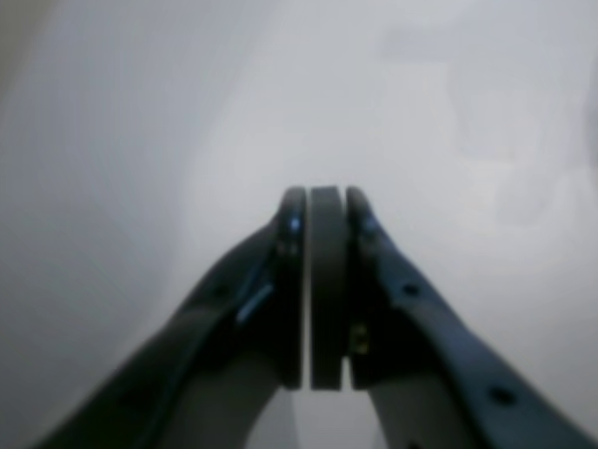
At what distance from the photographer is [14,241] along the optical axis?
231 mm

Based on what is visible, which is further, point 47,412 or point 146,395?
point 47,412

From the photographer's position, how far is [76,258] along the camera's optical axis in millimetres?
222

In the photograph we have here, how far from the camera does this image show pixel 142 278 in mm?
212

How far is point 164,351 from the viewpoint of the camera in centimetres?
7.1

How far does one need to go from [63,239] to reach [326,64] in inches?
5.77

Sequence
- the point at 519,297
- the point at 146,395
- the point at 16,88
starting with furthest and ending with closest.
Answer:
the point at 16,88, the point at 519,297, the point at 146,395

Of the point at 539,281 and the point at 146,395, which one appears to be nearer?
the point at 146,395

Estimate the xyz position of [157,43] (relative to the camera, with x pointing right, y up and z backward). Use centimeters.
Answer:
(-7.0, 9.0, -24.1)

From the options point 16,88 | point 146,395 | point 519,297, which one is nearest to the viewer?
point 146,395

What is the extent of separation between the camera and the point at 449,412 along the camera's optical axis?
0.062 m

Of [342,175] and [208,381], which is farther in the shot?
[342,175]

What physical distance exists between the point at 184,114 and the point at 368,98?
0.086 m

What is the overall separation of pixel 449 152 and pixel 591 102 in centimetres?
6.1

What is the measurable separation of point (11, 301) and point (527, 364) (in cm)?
22.6

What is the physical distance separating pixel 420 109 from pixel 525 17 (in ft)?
0.200

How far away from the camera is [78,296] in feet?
0.713

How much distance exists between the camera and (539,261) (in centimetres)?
18.0

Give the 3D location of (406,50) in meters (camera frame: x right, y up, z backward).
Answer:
(0.048, 0.077, -0.212)

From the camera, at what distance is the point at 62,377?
0.210 meters

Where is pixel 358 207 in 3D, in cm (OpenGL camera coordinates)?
(1.4, 0.4, -10.9)

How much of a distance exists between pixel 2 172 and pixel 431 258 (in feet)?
0.692

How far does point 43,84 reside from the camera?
0.249m
